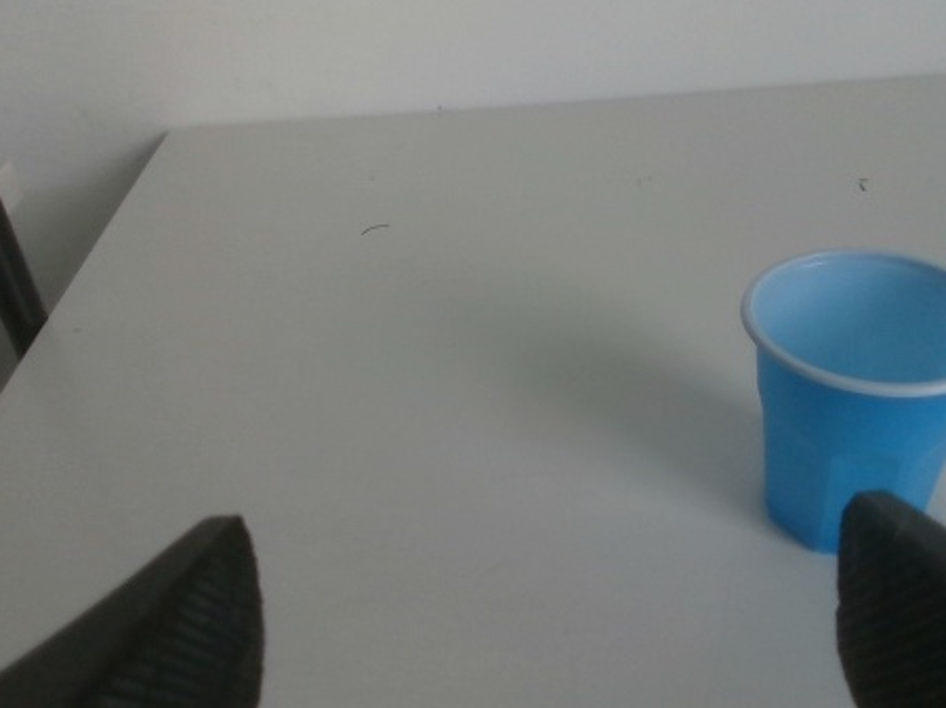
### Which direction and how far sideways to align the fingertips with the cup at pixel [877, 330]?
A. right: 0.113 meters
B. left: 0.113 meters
A

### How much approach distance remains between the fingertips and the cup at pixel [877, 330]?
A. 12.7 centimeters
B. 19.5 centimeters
B

